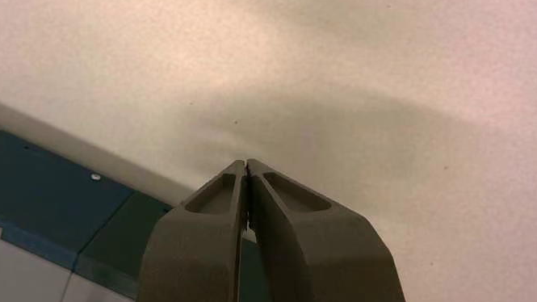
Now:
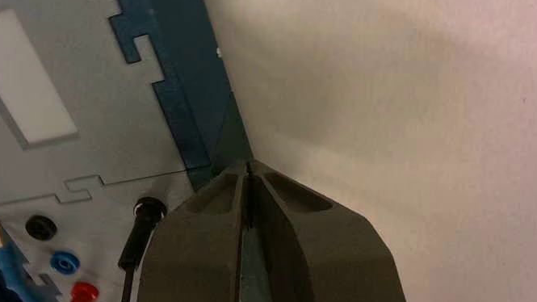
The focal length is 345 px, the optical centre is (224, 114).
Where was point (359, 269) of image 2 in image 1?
on the gripper
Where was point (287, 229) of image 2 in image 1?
on the gripper
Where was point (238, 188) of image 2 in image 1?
on the gripper
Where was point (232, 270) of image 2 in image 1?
on the gripper
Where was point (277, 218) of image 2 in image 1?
on the gripper
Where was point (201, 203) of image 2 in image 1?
on the gripper
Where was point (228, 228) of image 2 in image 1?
on the gripper
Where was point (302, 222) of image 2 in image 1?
on the gripper
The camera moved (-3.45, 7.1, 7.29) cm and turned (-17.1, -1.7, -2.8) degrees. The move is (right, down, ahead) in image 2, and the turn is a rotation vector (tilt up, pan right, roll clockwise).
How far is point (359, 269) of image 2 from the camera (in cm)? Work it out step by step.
In image 1: it moves with the camera, so can't triangulate
Depth ≈ 7.0 cm
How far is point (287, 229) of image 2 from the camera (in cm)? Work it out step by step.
In image 1: it moves with the camera, so can't triangulate
Depth ≈ 8.3 cm
